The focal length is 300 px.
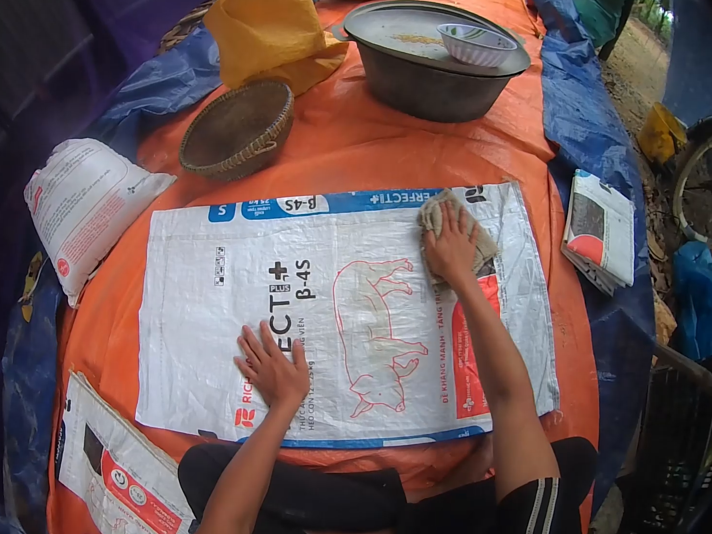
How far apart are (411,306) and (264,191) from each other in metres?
0.39

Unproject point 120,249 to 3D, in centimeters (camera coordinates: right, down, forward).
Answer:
(-60.6, -4.1, 58.7)

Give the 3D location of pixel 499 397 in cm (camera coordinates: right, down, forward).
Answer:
(19.9, 17.6, 34.2)

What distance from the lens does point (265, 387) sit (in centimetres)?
47.3

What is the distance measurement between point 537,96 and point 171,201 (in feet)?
3.96

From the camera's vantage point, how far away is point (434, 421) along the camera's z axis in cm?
46.8

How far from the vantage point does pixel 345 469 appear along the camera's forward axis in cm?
43.5

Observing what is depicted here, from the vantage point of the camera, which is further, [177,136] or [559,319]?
[177,136]

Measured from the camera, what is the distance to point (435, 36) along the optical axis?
0.64 m

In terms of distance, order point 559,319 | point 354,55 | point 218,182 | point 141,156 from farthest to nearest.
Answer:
point 354,55 → point 141,156 → point 218,182 → point 559,319

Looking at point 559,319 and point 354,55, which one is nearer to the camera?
point 559,319

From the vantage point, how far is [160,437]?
1.437 ft

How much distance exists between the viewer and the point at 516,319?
527 mm

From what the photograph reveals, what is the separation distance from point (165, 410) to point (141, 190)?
54.4cm

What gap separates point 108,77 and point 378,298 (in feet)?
3.58

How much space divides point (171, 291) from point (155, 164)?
45.0 cm

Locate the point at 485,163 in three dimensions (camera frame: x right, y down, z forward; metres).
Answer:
(0.300, -0.231, 0.603)

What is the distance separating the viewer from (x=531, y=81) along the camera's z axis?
2.603ft

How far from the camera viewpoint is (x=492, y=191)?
594 millimetres

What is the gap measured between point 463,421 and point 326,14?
5.219 ft

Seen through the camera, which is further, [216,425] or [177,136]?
[177,136]

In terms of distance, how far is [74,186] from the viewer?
1.475 ft

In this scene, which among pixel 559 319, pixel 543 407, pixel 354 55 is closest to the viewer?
pixel 543 407
